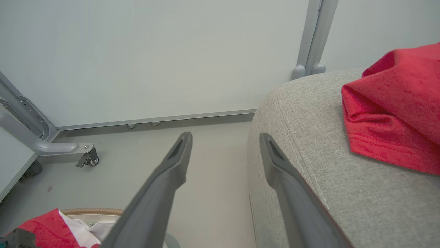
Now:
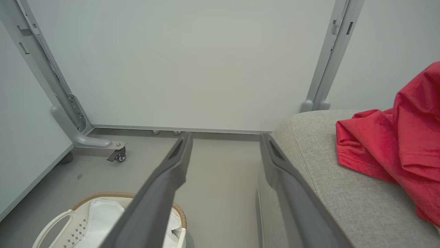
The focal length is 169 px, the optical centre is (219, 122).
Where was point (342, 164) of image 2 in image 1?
[357, 151]
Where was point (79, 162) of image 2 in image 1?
[49, 172]
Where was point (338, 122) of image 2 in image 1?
[345, 87]
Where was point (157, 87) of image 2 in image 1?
[117, 73]
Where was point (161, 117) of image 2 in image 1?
[131, 108]
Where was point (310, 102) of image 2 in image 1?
[302, 67]
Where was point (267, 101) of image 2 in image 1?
[251, 74]
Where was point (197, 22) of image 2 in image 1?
out of view
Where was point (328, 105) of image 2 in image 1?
[323, 69]
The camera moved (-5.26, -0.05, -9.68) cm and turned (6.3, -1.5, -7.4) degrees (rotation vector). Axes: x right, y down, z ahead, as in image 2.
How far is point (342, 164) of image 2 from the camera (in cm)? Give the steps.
Match in image 1: (357, 151)
Lens distortion: small
With the camera's turn undone = (357, 151) rotated by (-6.3, 1.5, 7.4) degrees = (363, 190)
Shift in y = 190 - 164 = 26 px
Pixels from centre = 190 - 122 = 68 px
Depth = (focal length * move down - pixels from centre * move ahead) / shift = (169 * (-0.05) - 68 * (-9.68)) / 26 = (-8.45 - (-658.24)) / 26 = 649.79 / 26 = 25.0 cm
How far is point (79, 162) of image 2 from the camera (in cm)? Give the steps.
Match in image 1: (49, 172)
Lens distortion: too large to triangulate
Depth ~ 70.0 cm
